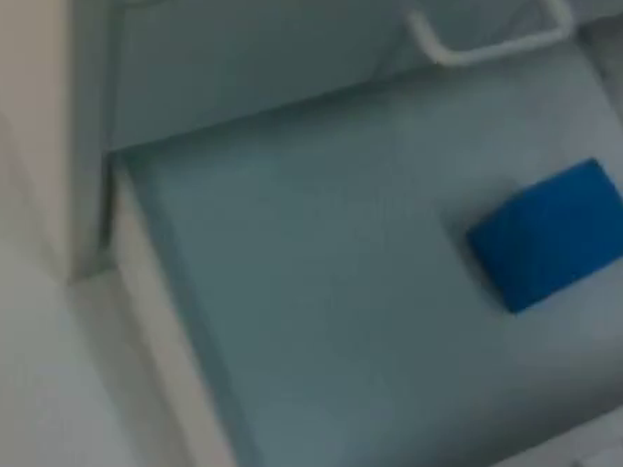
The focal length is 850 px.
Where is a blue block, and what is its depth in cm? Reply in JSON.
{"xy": [556, 232], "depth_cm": 41.5}
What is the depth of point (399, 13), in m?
0.34
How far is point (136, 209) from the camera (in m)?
0.38
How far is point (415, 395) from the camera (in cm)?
42.3
